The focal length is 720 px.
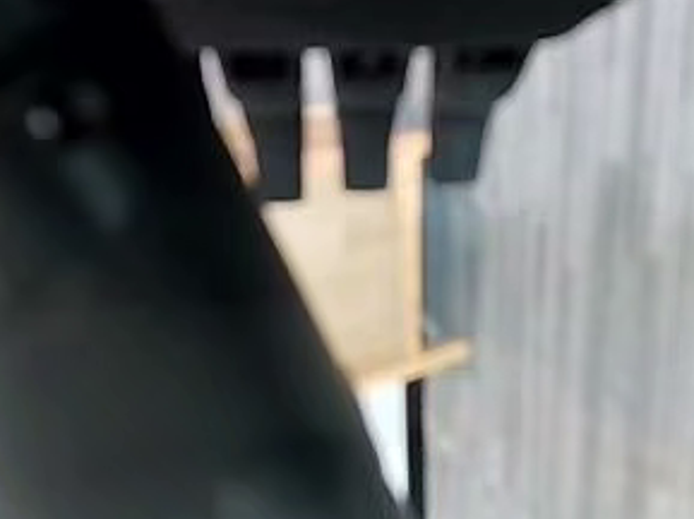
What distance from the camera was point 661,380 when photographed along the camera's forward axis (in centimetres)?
96.7

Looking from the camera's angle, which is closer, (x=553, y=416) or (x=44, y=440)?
(x=44, y=440)

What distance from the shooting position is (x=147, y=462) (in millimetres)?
75

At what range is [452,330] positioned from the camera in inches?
50.76

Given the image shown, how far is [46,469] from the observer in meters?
0.072

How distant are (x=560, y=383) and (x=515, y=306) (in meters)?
0.139

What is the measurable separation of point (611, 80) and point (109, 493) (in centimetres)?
93.6

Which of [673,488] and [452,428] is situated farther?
[452,428]

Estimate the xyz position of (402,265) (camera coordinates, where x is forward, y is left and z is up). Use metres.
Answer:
(1.057, -0.081, -0.008)

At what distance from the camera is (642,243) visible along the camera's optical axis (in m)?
0.932

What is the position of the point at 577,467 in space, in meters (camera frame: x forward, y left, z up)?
(1.173, -0.367, -0.328)

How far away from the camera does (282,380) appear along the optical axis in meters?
0.079

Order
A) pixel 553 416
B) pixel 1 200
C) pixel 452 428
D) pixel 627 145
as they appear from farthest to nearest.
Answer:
pixel 452 428 > pixel 553 416 > pixel 627 145 > pixel 1 200

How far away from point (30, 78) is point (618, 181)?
3.155 ft

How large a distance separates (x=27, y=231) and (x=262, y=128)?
73 mm

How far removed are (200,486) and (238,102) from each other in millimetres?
70

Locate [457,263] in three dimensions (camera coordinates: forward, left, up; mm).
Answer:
(1240, -190, -5)

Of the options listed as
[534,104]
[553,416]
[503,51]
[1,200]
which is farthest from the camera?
[553,416]

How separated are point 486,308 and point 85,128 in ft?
4.000

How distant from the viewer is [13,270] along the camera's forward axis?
0.214ft

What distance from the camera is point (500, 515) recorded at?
55.10 inches

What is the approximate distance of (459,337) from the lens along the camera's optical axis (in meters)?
1.281
